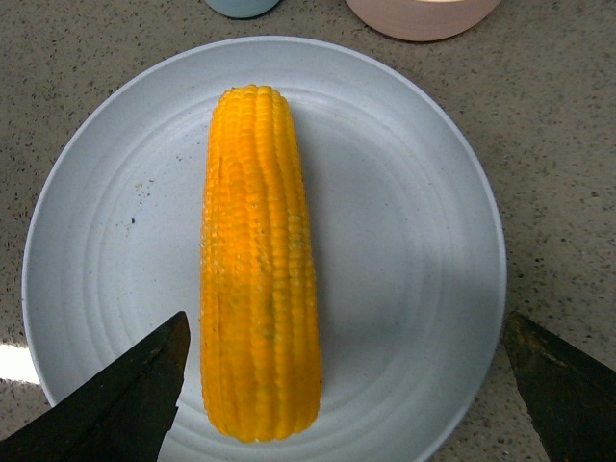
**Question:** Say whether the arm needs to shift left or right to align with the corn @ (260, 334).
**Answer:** left

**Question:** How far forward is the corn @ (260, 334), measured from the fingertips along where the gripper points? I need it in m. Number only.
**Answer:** 0.029

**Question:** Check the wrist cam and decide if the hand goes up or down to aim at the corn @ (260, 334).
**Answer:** down

